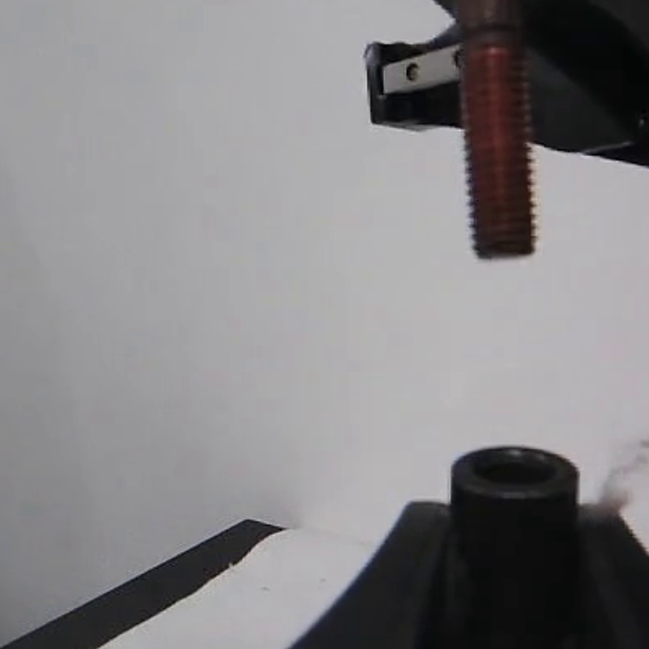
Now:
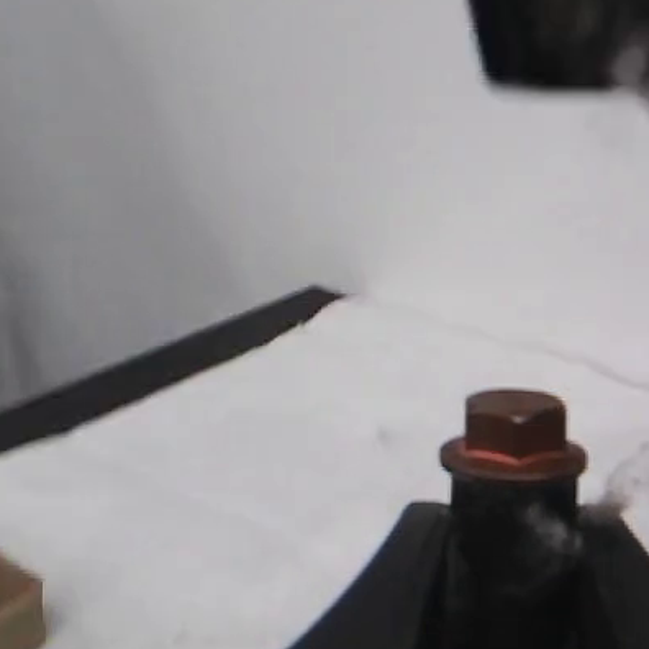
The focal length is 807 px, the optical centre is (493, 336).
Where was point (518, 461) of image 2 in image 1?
moved
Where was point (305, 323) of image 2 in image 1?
[241, 562]
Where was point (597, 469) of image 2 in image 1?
out of view
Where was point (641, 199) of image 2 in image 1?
[562, 414]
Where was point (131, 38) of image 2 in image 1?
[73, 297]
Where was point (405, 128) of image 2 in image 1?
[337, 363]
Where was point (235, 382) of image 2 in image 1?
[166, 634]
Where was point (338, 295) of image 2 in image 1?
[275, 529]
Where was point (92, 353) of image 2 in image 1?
[14, 611]
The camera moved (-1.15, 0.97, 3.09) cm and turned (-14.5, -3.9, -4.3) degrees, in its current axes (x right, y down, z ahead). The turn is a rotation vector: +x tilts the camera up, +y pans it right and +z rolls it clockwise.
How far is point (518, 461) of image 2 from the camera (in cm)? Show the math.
Match in image 1: it moved, so can't triangulate
Depth ≈ 10.4 cm
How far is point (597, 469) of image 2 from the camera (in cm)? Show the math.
Match in image 1: out of view, so can't triangulate
Depth ≈ 64.0 cm
